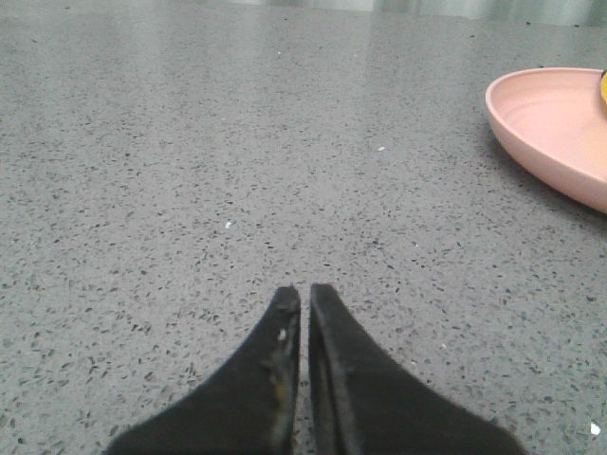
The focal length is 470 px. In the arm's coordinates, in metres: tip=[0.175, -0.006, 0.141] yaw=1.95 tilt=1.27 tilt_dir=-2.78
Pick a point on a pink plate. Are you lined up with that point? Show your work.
Pink plate: at (555, 128)
Spot straight below the gripper: (290, 422)
Offset right in the picture ≈ 0.173 m
Offset up in the picture ≈ 0.211 m
Picture right, in the arm's axes = (cos(yaw), sin(yaw)) = (cos(1.95), sin(1.95)) = (-0.370, 0.929)
Picture up, in the arm's axes = (-sin(yaw), cos(yaw)) = (-0.929, -0.370)
Move = offset right × picture right + offset up × picture up = 0.173 × (-0.370, 0.929) + 0.211 × (-0.929, -0.370) = (-0.260, 0.083) m
New position = tip + move = (0.175, -0.006) + (-0.260, 0.083) = (-0.085, 0.077) m
Length of the move = √((-0.260)² + 0.083²) = 0.273 m
Lined up (within 0.02 m)? 0.273 ≥ 0.02, so no
